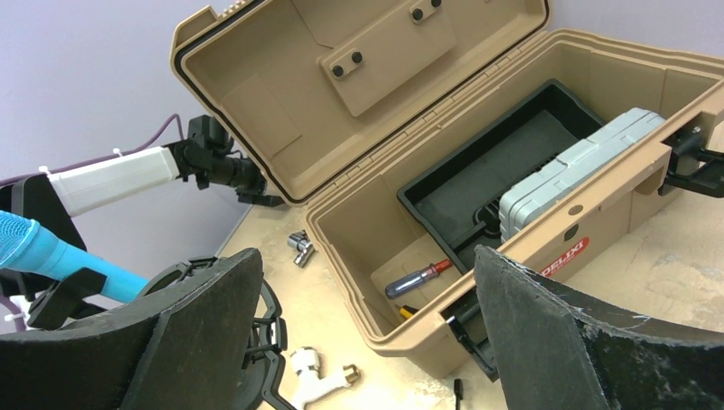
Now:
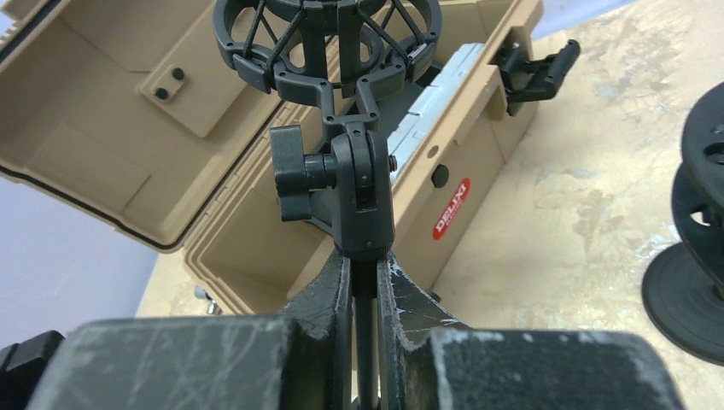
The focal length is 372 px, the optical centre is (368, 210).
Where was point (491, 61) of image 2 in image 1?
[665, 140]
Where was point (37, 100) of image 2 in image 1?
[246, 51]
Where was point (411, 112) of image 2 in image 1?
[559, 160]
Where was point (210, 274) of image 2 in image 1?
[325, 238]
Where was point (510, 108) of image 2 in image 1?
[663, 188]
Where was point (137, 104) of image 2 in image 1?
[314, 74]
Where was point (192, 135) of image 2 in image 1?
[347, 112]
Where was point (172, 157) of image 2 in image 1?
[323, 125]
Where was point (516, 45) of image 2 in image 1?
[696, 130]
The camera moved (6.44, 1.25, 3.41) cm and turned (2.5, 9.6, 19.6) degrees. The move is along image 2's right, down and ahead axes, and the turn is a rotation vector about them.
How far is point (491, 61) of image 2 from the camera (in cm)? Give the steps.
In image 1: (665, 140)
Lens distortion: small
With the camera's turn undone = (665, 140) rotated by (-2.5, -9.6, -19.6) degrees = (541, 88)
Disparity in x = 541 - 491 = 50 px
Pixels from centre = 541 - 368 = 173 px
Depth = (focal length * move right - pixels from centre * move ahead) / disparity = (372 * 6.44 - 173 * 3.41) / 50 = (2395.68 - 589.93) / 50 = 1805.75 / 50 = 36.1 cm
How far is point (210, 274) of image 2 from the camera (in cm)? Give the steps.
In image 1: (325, 238)
Lens distortion: small
With the camera's turn undone = (325, 238) rotated by (-2.5, -9.6, -19.6) degrees = (276, 279)
Disparity in x = 276 - 210 = 66 px
Pixels from centre = 276 - 368 = -92 px
Depth = (focal length * move right - pixels from centre * move ahead) / disparity = (372 * 6.44 - (-92) * 3.41) / 66 = (2395.68 - (-313.72)) / 66 = 2709.4 / 66 = 41.1 cm
